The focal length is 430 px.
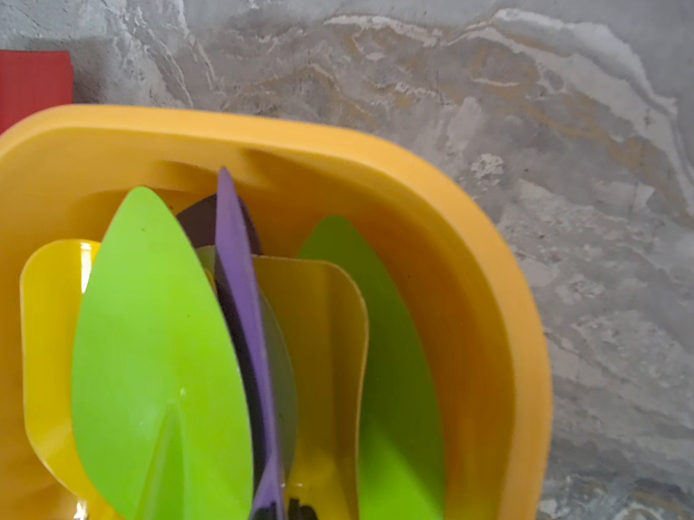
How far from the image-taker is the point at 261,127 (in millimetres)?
94

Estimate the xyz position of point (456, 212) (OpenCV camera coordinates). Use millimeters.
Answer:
(19, -8, 84)

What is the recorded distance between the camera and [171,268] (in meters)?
0.105

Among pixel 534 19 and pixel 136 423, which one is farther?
pixel 534 19

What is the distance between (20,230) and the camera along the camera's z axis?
12.7 cm

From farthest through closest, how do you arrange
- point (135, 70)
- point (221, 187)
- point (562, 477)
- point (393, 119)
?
point (135, 70) > point (393, 119) > point (562, 477) > point (221, 187)

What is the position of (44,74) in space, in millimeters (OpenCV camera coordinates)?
(-131, -75, 174)

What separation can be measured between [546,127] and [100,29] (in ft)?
0.622

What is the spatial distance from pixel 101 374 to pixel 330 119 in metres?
0.112

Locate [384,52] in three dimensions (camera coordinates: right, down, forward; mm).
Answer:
(12, -68, 159)

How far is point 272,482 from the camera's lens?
3.45 inches

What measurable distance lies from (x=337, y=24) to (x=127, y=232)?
10.7cm

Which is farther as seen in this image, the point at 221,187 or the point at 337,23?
the point at 337,23

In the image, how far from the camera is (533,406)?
0.256ft

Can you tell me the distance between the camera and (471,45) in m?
0.153

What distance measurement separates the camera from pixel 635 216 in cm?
13.9

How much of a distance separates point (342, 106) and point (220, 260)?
0.082m

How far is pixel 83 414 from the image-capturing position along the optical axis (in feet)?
0.383

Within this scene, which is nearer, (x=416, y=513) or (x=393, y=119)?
(x=416, y=513)

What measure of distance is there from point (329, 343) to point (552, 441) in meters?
0.078

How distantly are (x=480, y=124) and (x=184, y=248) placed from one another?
103mm

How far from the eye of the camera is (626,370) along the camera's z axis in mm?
136

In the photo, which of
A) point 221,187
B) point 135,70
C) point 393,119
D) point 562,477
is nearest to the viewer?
point 221,187
